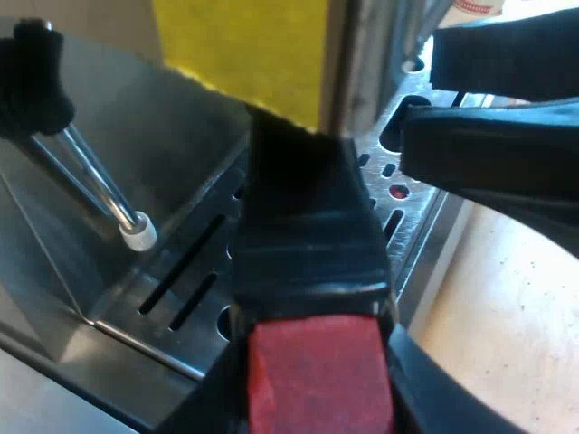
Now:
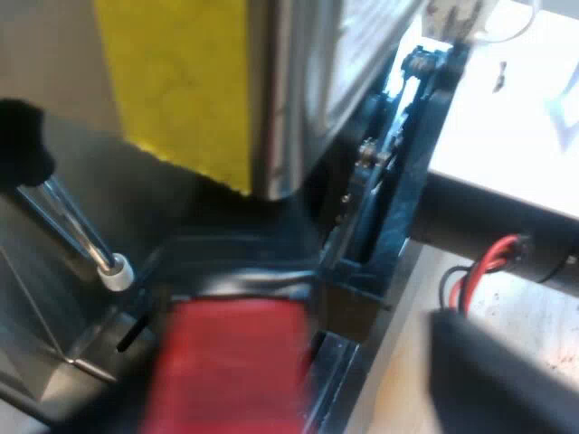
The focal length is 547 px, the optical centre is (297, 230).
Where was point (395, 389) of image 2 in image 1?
hidden
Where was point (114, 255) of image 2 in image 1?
[137, 213]
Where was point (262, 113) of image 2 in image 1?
[344, 21]
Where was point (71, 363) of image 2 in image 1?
[91, 324]
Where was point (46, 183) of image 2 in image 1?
[66, 133]
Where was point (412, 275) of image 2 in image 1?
[449, 240]
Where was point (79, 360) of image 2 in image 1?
[99, 321]
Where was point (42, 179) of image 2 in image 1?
[60, 127]
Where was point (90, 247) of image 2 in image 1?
[112, 203]
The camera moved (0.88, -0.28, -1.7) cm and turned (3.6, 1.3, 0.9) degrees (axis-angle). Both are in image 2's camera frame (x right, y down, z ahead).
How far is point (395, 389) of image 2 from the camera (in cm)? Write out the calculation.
Match in image 1: hidden, so can't triangulate
Depth by eye ≈ 31.4 cm
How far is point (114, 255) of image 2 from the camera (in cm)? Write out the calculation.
Match in image 1: (137, 213)
Lens distortion: small
Corrected for the turn = (137, 213) rotated by (-3.6, -1.3, -0.9) degrees = (123, 250)
Shift in x = 123 - 114 = 9 px, too small to triangulate
Depth by eye ≈ 24.9 cm
